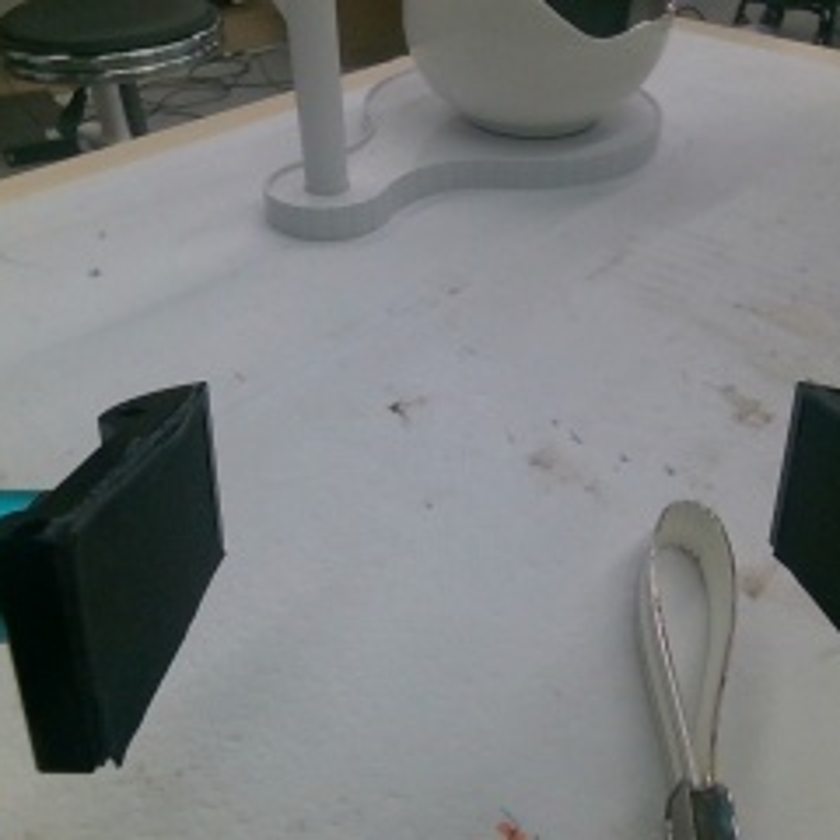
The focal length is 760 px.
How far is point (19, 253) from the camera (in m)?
0.33
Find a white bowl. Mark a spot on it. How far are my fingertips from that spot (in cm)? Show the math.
Where the fingertips would meet: at (495, 470), depth ≈ 11.4 cm
White bowl: at (530, 78), depth ≈ 35.5 cm
Ahead = object depth - fingertip depth = 35.5 - 11.4 = 24.1 cm
Right of the fingertips ≈ 3.7 cm
Down from the fingertips ≈ -16.8 cm
Total distance = √(ahead² + right² + down²) = √(24.1² + 3.7² + (-16.8)²) = 29.6 cm
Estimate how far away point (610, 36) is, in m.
0.34
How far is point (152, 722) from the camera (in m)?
0.17
